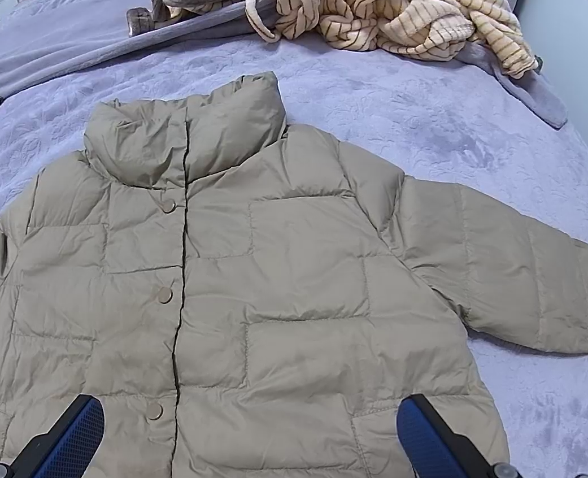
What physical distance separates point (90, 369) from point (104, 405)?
3.7 centimetres

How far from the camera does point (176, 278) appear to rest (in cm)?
29.8

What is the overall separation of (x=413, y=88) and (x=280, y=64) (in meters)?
0.211

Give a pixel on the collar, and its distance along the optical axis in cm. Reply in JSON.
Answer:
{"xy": [185, 140], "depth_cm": 34.7}

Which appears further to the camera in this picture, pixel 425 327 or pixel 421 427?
pixel 425 327

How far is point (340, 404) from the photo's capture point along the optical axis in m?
0.234

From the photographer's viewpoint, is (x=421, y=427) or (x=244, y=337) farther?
(x=244, y=337)

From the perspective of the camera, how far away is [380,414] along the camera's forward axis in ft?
0.755

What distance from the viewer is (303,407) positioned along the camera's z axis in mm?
230

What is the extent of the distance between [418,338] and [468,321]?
0.201 feet

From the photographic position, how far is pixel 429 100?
0.472 metres

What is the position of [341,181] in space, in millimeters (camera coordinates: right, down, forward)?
(47, -57, 340)

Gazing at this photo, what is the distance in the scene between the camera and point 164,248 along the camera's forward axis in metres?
0.315

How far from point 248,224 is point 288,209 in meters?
0.040

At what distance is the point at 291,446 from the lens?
0.695ft

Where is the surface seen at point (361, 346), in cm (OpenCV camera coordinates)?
(5.3, 8.0, 25.3)

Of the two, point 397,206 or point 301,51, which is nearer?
point 397,206

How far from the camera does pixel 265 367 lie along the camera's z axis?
24.7 cm
